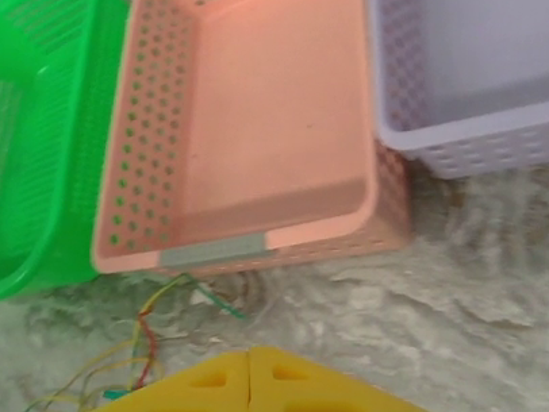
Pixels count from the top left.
[request] What distance separates the surface at 522,392 from the camera (inches)?
[reply] 11.0 inches
[request] I need to know which of the surface at 99,38 and the surface at 402,274 is farther from the camera.
[reply] The surface at 99,38
[request] Report the point-to-point distance between the surface at 530,41 and the surface at 522,392. I need it in inches.
[reply] 8.2 inches
[request] Can you see whether the surface at 530,41 or the surface at 189,188 is farther from the camera?
[reply] The surface at 189,188
